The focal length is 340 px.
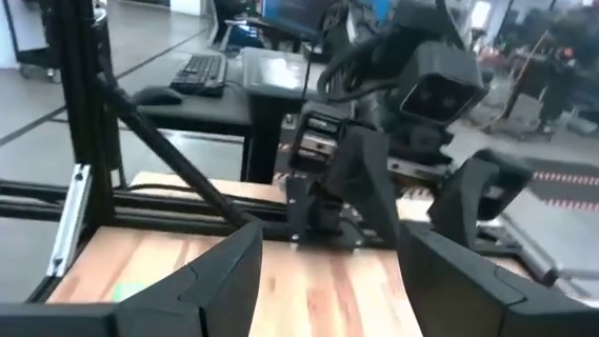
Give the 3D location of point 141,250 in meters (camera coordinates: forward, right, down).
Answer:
(0.499, -0.235, 0.121)

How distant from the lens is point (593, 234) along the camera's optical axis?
241.7cm

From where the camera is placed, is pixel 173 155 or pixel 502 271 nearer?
pixel 502 271

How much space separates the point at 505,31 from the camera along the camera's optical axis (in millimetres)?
4306

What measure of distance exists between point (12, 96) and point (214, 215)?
332.9 cm

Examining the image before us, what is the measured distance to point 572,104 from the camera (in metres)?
4.57

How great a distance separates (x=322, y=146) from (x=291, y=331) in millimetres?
275

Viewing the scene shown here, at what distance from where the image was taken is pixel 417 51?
0.811 ft

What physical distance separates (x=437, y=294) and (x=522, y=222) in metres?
2.84

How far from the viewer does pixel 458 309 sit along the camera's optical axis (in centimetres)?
7.1

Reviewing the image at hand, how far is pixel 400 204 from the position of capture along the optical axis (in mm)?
733

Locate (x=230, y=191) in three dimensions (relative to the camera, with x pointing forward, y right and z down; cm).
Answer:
(67.1, -13.7, 4.5)

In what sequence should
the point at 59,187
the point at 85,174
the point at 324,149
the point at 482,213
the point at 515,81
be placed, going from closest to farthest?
1. the point at 324,149
2. the point at 482,213
3. the point at 85,174
4. the point at 59,187
5. the point at 515,81

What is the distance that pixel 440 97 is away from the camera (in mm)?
241

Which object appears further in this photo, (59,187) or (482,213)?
(59,187)

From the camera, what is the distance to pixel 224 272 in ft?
0.23

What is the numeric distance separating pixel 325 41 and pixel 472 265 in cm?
54.1

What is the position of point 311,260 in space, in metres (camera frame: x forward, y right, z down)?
(0.539, 0.019, 0.147)

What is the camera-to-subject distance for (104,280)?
441 millimetres

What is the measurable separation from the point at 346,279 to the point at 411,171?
303mm

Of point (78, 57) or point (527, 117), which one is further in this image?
point (527, 117)

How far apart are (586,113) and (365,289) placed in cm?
571.8

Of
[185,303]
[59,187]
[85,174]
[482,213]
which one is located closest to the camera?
[185,303]
